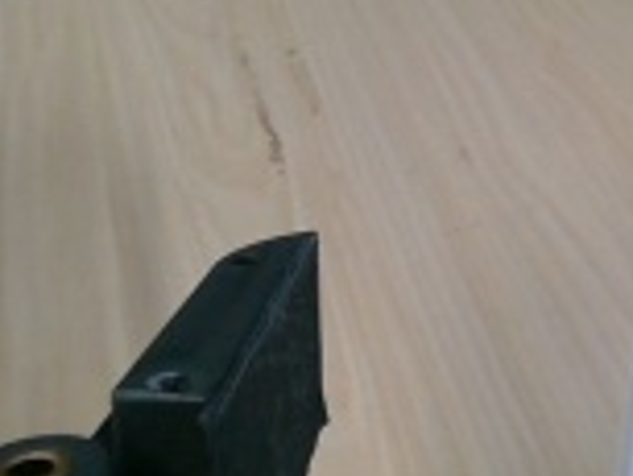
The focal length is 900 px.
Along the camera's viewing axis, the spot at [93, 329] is 0.36m out.
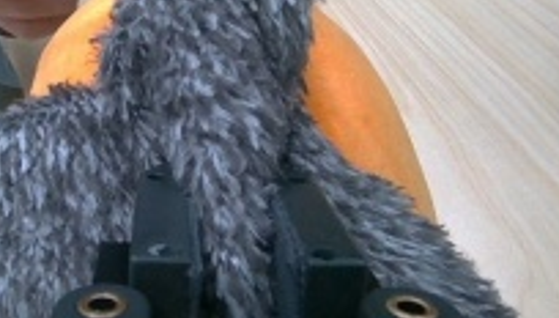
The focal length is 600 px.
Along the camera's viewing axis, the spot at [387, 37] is 0.33m out.
